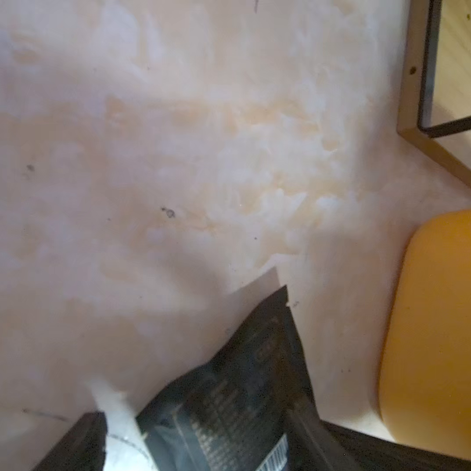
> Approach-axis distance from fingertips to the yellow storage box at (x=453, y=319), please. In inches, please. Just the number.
2.2
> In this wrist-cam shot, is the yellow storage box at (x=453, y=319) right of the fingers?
yes
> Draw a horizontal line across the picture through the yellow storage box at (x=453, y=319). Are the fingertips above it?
no
